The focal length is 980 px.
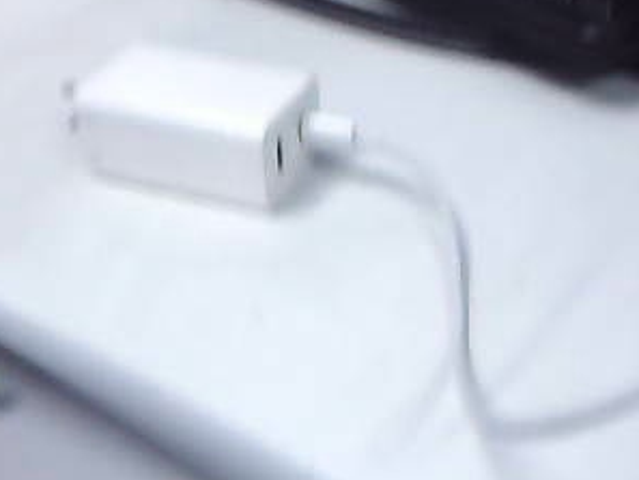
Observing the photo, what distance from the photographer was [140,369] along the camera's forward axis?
0.263 m

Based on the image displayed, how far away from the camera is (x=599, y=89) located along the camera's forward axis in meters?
0.385

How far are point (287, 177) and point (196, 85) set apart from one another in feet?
0.138

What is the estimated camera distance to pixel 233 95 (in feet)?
1.052

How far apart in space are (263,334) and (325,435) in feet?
0.135

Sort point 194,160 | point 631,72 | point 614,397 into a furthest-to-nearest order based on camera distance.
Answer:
point 631,72 → point 194,160 → point 614,397

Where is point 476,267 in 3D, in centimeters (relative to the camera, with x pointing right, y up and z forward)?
(4.7, -0.8, 29.2)

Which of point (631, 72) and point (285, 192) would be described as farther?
point (631, 72)

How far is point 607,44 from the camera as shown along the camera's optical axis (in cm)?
35.3

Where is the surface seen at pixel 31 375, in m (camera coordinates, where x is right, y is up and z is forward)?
(-0.097, -0.046, 0.336)

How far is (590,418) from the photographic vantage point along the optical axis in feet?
0.793

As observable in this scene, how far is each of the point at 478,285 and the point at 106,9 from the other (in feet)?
0.827

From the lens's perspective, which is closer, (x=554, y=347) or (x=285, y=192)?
(x=554, y=347)

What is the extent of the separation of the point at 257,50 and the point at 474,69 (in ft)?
0.302

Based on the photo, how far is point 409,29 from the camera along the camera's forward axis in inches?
16.33

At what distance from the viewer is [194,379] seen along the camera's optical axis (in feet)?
0.848

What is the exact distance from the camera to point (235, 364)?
26.2cm

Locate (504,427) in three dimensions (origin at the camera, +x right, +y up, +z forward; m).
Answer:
(0.046, -0.047, 0.240)

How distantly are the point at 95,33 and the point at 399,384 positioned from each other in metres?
0.252

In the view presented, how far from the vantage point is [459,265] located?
29.2 cm

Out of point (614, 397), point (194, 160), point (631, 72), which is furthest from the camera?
point (631, 72)

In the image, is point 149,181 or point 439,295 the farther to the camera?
point 149,181

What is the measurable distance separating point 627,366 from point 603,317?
0.020 m
